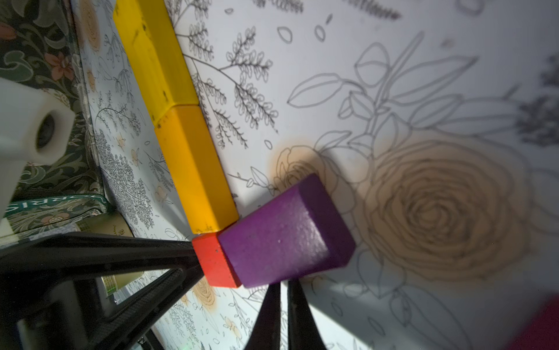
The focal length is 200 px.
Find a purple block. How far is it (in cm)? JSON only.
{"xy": [292, 239], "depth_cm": 7.0}
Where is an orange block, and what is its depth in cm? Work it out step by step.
Position in the image: (220, 274)
Endpoints: (204, 233), (226, 287)
Span in pixels = sqrt((226 - 204)^2 + (287 - 233)^2) = 58 px
Physical span ≈ 2.9 cm
Distance = focal length * physical span / span in pixels = 200 * 2.9 / 58 = 10.0 cm
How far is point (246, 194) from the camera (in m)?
0.102
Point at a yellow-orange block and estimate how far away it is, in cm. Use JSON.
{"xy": [181, 129], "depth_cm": 9.4}
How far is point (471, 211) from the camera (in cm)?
5.1
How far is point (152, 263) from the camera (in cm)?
11.0
